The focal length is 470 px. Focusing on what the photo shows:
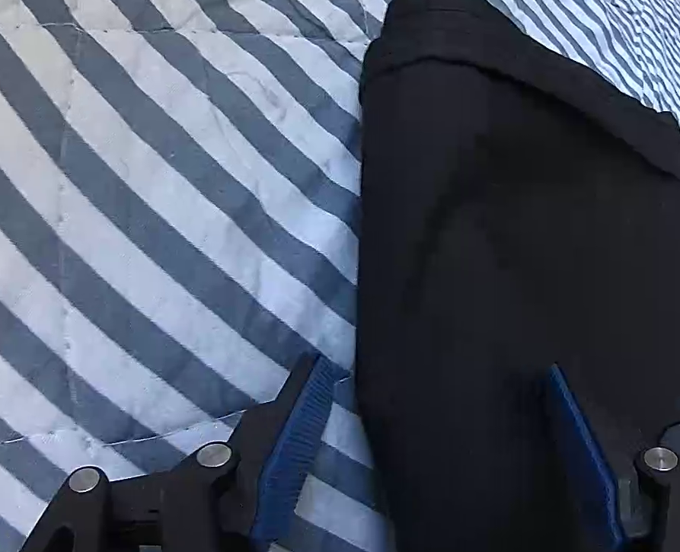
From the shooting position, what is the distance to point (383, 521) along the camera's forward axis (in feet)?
0.441

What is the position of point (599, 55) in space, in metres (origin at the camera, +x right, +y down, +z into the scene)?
(0.173, -0.152, 0.257)

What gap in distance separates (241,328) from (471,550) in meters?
0.092

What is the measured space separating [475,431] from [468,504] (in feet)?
0.073

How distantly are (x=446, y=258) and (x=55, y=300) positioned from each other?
111 mm

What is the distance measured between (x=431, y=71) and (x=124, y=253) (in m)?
0.110

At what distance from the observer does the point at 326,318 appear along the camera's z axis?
142 millimetres

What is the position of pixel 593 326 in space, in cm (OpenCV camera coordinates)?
(9.2, 2.0, 15.3)

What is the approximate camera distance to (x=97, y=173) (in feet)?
0.389

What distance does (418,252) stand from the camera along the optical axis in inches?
5.18

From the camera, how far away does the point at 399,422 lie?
126 millimetres

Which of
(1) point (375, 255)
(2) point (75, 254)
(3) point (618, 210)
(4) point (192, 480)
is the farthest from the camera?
(3) point (618, 210)

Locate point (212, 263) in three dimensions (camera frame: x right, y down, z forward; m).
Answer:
(-0.036, -0.003, 0.130)

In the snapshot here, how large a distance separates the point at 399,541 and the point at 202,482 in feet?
0.270

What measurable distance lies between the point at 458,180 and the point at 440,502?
96 millimetres

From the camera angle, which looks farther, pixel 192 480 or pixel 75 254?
pixel 75 254

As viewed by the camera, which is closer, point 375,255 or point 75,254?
point 75,254

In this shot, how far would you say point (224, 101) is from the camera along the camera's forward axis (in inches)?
5.47

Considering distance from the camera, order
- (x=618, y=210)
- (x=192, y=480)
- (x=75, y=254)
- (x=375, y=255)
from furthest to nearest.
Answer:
1. (x=618, y=210)
2. (x=375, y=255)
3. (x=75, y=254)
4. (x=192, y=480)

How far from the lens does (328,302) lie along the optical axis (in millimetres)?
143

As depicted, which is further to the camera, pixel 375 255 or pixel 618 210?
pixel 618 210

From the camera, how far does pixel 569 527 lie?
4.66 inches

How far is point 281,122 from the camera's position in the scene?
147 millimetres
